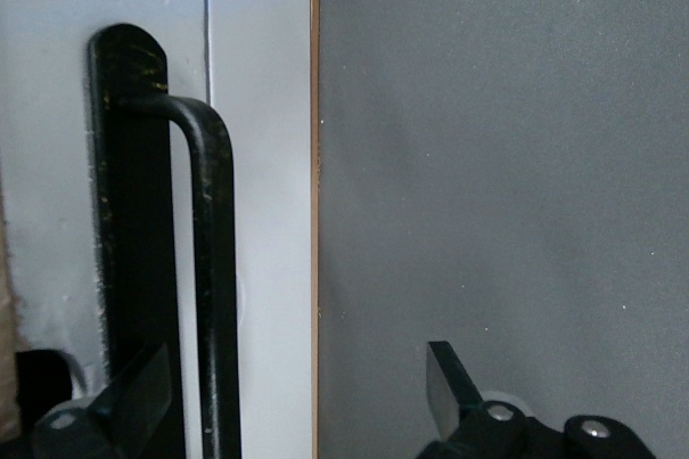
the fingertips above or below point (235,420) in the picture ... above
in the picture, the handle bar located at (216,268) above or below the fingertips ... above
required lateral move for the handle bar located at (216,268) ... left
